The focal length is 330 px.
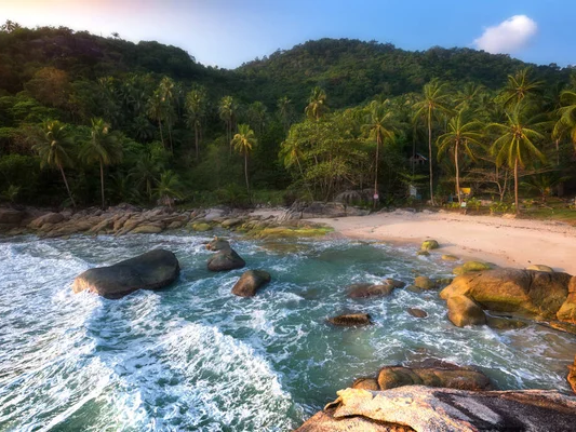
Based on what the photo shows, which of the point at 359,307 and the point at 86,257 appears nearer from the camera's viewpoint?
the point at 359,307

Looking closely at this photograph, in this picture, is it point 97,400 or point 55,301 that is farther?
point 55,301

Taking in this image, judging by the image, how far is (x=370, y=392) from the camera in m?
5.24

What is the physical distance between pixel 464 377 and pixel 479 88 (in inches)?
2290

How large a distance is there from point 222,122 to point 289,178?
82.5 ft

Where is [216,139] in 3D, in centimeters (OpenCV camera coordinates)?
(-1241, -1326, 5684)

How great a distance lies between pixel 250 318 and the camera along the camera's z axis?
12.9 meters

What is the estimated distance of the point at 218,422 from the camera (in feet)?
24.9

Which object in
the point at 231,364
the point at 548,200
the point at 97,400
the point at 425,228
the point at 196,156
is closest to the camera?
the point at 97,400

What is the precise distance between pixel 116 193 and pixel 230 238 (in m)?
23.4

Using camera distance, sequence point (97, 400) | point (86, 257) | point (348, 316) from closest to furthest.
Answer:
point (97, 400)
point (348, 316)
point (86, 257)

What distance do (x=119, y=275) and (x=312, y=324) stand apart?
9.44 meters

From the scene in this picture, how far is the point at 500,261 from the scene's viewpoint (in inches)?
701

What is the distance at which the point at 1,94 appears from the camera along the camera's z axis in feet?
153

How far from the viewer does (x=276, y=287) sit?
1603cm

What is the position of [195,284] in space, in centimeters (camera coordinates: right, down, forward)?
(-478, 352, 1679)

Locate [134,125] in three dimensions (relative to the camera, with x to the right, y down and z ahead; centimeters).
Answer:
(-2729, -1605, 5804)

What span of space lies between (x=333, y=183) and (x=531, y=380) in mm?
34380

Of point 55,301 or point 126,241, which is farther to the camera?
point 126,241

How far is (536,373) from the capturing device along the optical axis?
907 cm

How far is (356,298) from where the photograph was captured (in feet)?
47.1

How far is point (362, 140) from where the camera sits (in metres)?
38.5

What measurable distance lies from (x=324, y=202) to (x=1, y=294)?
28414 millimetres
